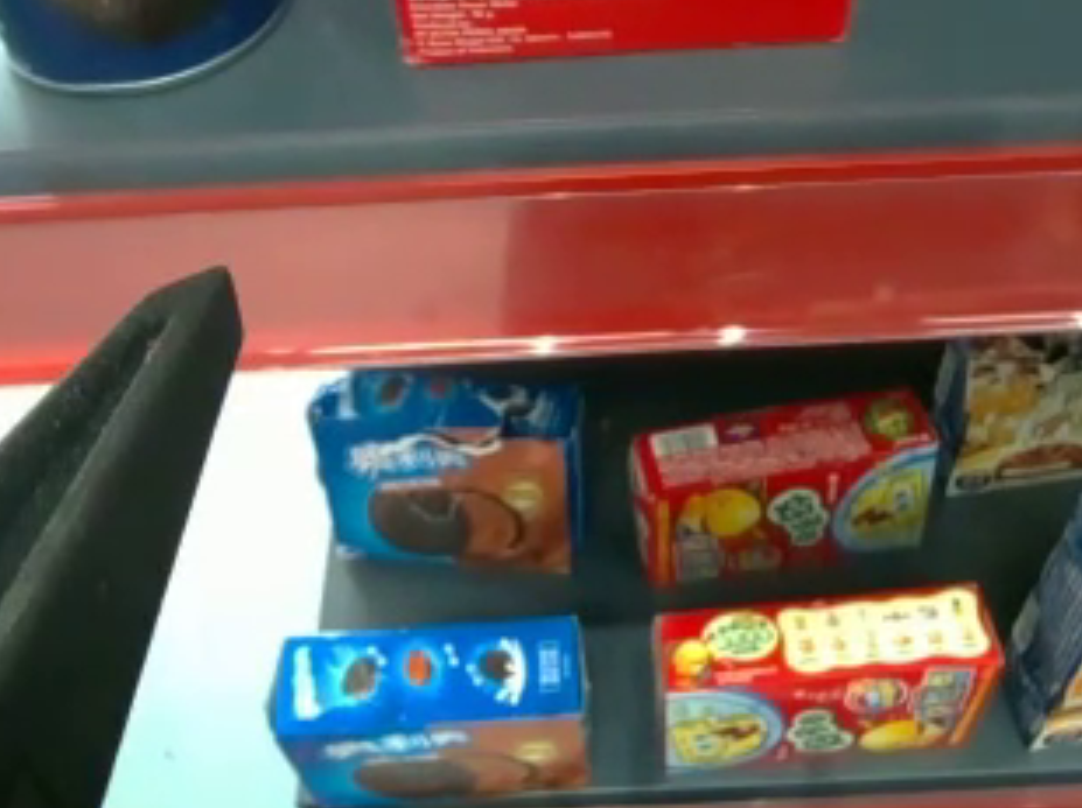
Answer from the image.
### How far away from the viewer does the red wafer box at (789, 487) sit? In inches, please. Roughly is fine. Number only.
23

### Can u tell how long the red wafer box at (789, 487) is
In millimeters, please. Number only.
151

